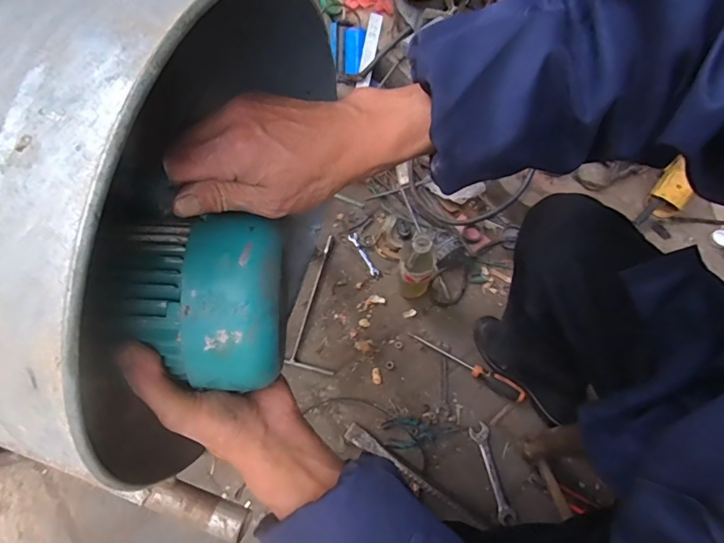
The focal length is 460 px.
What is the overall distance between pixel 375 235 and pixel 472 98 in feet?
2.59

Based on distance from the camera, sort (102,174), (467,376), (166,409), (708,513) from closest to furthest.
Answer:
(102,174) → (708,513) → (166,409) → (467,376)

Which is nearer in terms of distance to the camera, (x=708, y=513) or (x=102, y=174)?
(x=102, y=174)

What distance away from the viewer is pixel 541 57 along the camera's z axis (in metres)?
0.28

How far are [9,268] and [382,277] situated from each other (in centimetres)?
86.2

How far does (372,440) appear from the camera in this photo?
35.31 inches

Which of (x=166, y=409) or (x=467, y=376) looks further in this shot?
(x=467, y=376)

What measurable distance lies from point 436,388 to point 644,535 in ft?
2.08

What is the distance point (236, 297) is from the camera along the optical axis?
295 millimetres

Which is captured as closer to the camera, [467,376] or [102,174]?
[102,174]

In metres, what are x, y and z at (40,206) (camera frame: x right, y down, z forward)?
(-0.135, -0.027, 0.193)

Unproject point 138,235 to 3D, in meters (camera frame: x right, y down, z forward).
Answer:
(-0.156, -0.025, 0.321)

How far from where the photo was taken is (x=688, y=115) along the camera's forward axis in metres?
0.26

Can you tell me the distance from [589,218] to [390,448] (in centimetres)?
59.1

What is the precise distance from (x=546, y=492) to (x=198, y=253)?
0.84 metres

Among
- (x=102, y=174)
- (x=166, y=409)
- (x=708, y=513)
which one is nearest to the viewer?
(x=102, y=174)

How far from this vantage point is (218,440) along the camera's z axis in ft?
1.05

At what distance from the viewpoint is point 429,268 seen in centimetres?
86.9

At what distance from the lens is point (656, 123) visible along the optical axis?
0.28 metres

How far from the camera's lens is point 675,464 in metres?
0.29

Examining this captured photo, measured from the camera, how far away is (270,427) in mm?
341

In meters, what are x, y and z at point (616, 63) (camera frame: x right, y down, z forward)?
(0.151, -0.123, 0.273)

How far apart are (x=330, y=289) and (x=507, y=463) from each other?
19.63 inches
